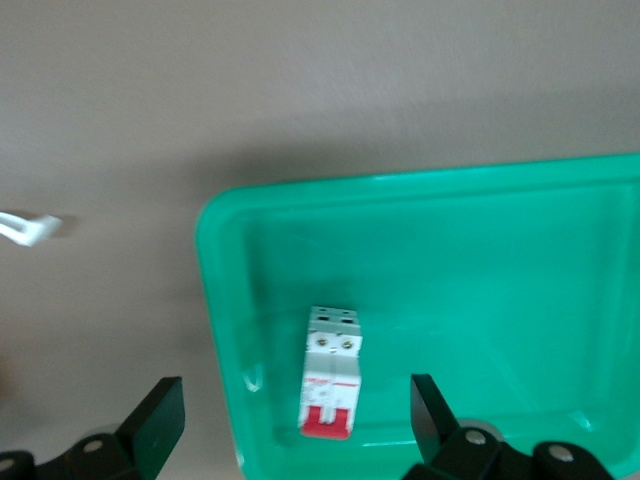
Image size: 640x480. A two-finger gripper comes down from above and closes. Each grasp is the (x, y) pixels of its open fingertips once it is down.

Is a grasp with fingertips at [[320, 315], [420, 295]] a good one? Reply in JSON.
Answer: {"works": false, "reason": "misses"}

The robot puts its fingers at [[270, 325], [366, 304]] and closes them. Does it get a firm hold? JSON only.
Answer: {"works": false, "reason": "misses"}

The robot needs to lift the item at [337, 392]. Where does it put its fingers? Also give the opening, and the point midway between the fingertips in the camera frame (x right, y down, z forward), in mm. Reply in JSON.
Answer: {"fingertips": [[289, 363], [370, 374]], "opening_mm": 59, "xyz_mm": [6, 93, 281]}

